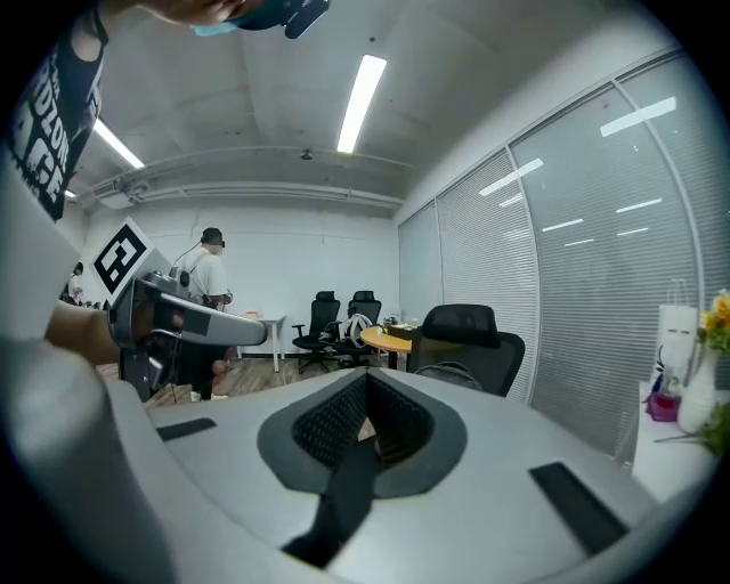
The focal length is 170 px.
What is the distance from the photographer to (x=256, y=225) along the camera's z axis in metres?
2.73

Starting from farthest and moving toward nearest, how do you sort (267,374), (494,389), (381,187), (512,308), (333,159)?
1. (381,187)
2. (333,159)
3. (267,374)
4. (512,308)
5. (494,389)

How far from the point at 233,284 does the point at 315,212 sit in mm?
1971

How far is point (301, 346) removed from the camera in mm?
2243

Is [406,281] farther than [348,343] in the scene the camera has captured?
Yes

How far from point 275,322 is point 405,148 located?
356.6 cm

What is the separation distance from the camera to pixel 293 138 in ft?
7.30

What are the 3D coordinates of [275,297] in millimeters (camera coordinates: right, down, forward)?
(-1573, 175, 2736)

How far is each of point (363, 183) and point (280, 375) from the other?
3523 mm

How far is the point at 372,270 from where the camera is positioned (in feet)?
10.39

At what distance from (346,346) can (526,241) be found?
2175 mm

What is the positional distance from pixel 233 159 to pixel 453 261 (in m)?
4.06

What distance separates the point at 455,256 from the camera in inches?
71.34

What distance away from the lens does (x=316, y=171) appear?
2.78 m

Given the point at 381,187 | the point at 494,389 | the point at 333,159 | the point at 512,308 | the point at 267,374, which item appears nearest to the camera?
the point at 494,389

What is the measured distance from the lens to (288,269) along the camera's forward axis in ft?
9.29

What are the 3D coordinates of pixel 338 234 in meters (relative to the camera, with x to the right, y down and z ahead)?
(-0.548, -0.975, 3.101)

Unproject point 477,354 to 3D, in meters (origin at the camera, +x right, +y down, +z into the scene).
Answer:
(0.466, 0.287, 0.637)

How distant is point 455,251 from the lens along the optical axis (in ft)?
5.95

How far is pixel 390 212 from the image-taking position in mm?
3389

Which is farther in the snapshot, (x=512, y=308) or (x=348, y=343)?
(x=348, y=343)

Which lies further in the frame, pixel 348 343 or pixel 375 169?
pixel 375 169

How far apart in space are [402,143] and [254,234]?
9.945ft
